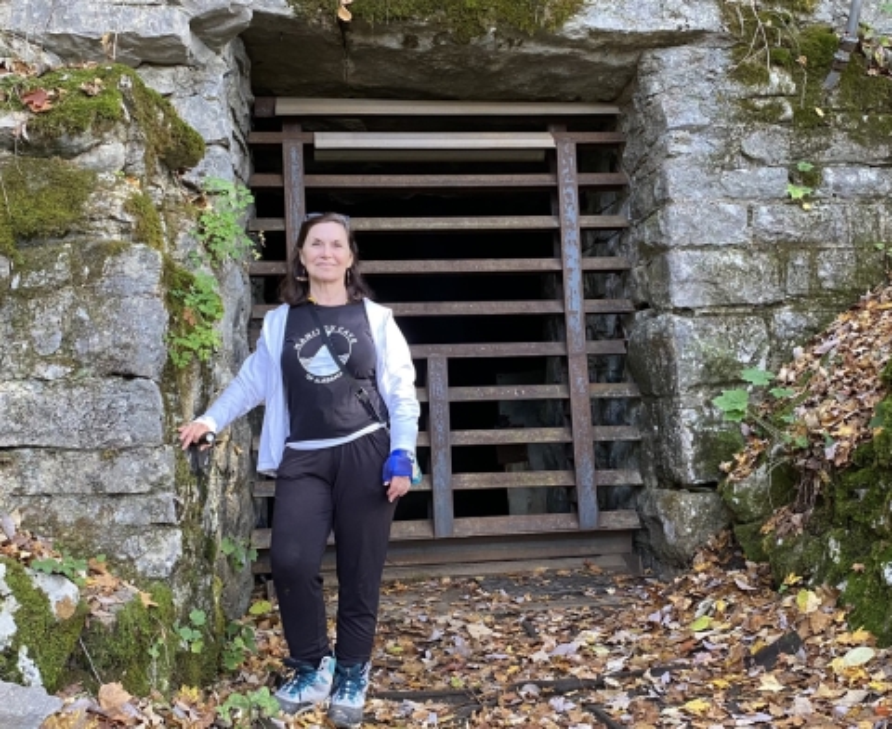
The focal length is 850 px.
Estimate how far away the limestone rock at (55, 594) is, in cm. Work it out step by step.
Endpoints: (33, 570), (64, 619)
Physical size ≈ 16.7 cm
Size in the image = sqrt((64 - 33)^2 + (619 - 570)^2) = 58 px
Depth = focal length * physical size / size in the image = 850 * 16.7 / 58 = 244.7 cm
